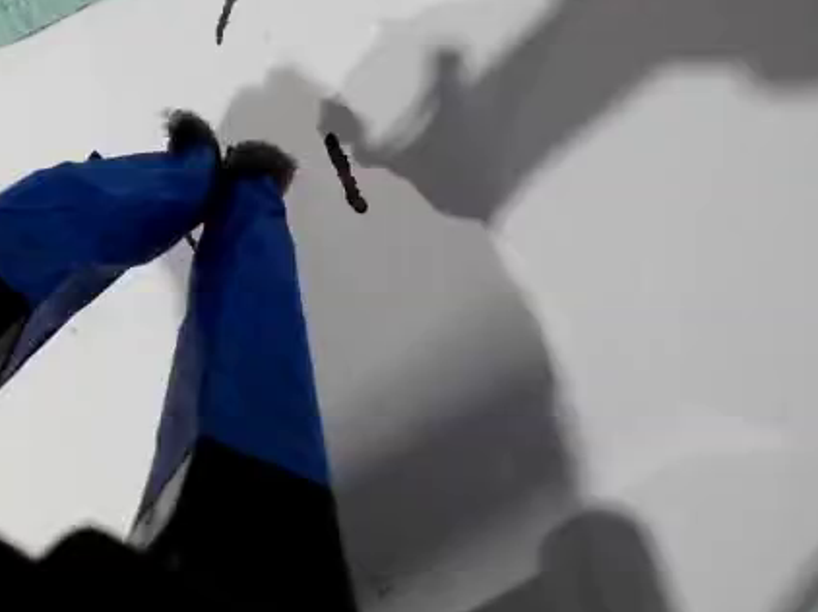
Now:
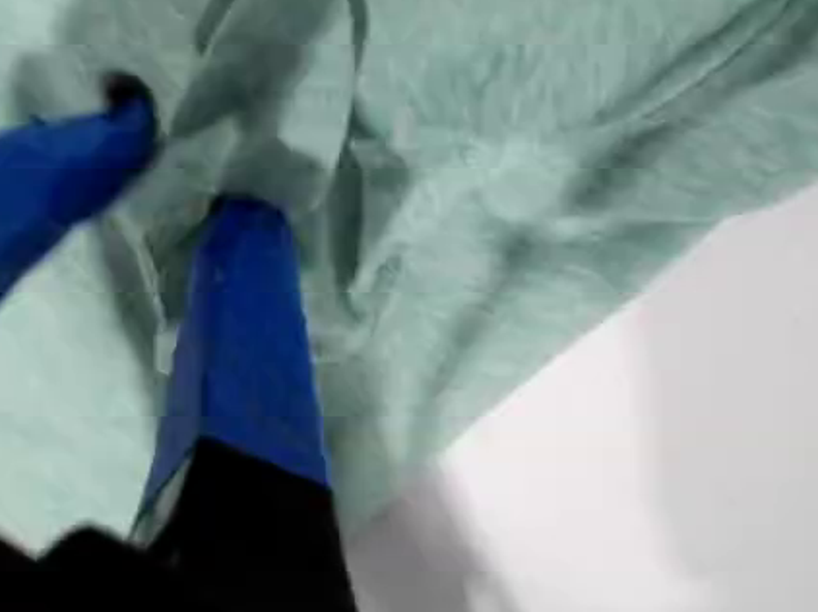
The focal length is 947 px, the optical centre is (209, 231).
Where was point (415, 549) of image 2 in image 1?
out of view
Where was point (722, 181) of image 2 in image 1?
out of view
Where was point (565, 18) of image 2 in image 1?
out of view
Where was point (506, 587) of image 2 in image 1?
out of view
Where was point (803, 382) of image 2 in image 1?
out of view
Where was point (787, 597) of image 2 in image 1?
out of view
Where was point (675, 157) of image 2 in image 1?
out of view
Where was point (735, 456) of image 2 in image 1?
out of view
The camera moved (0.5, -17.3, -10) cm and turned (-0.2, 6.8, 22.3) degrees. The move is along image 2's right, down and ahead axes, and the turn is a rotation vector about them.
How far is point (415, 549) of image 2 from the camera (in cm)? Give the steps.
In image 1: out of view, so can't triangulate
Depth ~ 21.7 cm
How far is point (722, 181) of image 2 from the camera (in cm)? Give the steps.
In image 1: out of view, so can't triangulate
Depth ~ 14.8 cm
